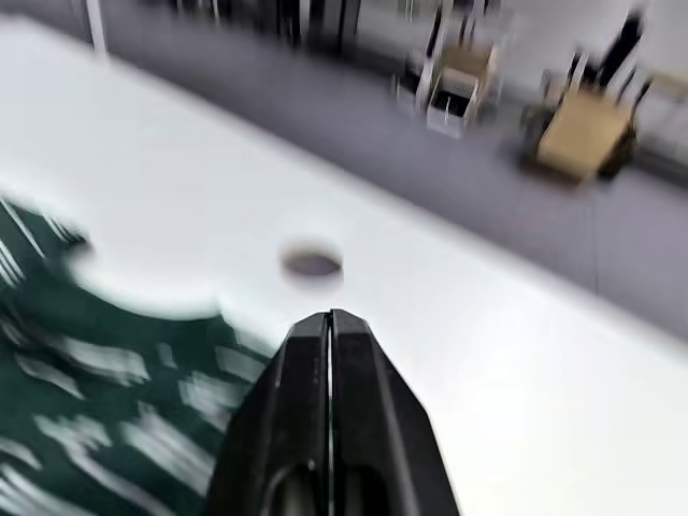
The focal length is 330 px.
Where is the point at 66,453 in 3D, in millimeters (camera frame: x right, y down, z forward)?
(-131, 82, 151)

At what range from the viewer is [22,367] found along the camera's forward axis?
170mm

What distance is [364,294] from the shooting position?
255mm

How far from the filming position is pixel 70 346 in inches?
7.18

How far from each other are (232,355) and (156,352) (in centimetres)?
4.3

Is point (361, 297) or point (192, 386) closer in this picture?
point (192, 386)

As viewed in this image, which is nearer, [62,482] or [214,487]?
[214,487]

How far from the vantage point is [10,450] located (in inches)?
5.72

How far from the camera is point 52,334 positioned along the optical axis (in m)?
0.184

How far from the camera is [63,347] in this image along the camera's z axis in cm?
18.1

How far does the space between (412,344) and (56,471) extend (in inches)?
7.96

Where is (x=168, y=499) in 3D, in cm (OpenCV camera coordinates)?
(-8.1, 10.1, 14.7)

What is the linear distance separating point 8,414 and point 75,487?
0.053 metres

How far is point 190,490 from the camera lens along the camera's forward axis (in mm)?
151

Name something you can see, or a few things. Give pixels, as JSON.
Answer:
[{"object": "cardboard box", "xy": [585, 131]}]

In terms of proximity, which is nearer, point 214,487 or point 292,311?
point 214,487

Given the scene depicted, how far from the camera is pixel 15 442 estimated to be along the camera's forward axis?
0.486 ft
